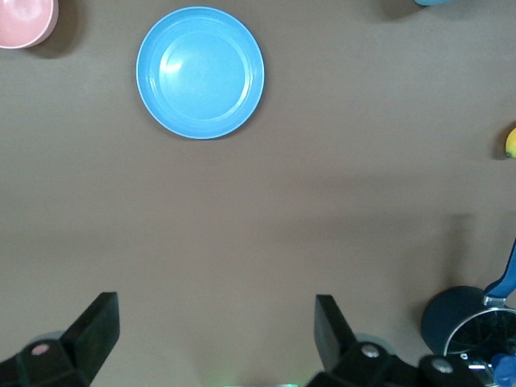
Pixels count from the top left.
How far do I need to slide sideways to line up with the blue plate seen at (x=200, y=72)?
Best guess: 5.2 cm left.

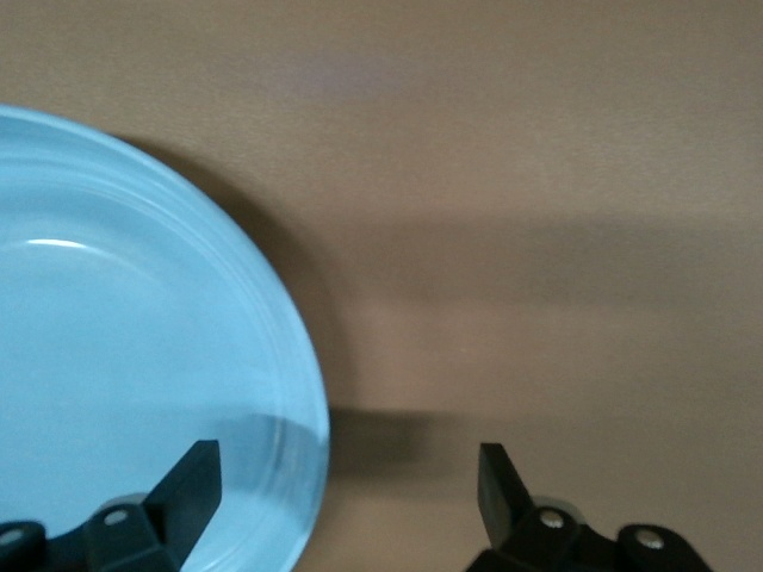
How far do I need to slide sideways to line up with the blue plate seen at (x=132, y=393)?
Best guess: 7.7 cm left.

